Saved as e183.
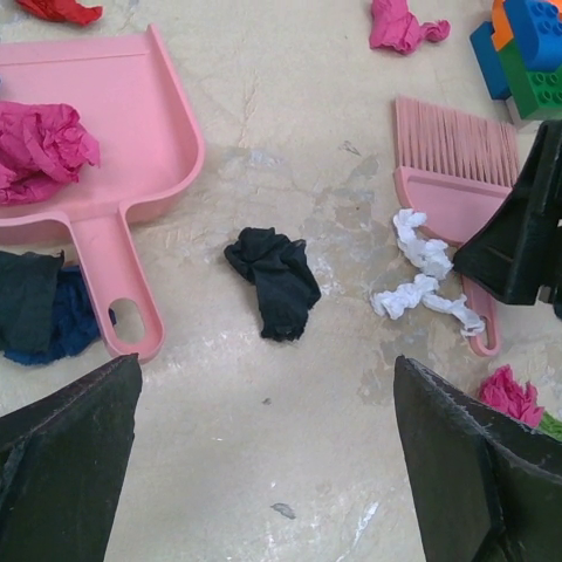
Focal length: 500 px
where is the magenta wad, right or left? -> Left.
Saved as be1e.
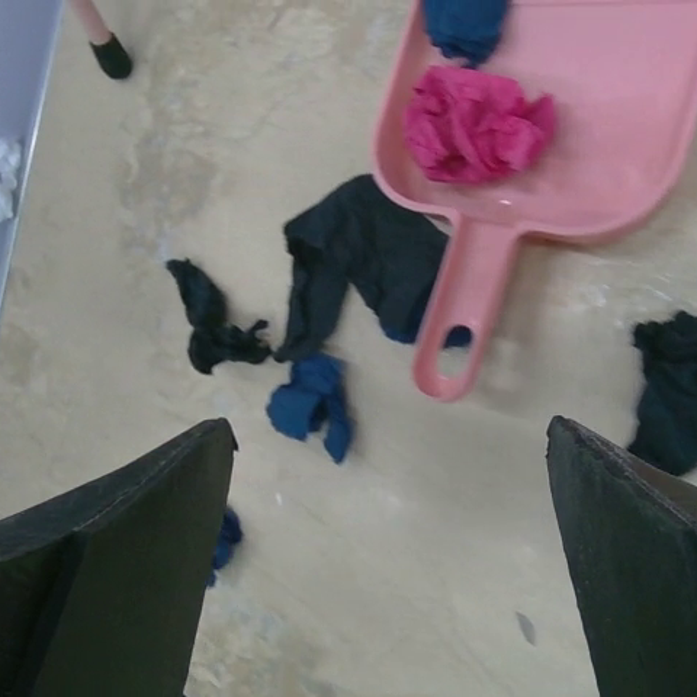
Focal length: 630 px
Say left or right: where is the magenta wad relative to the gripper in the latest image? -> Right.
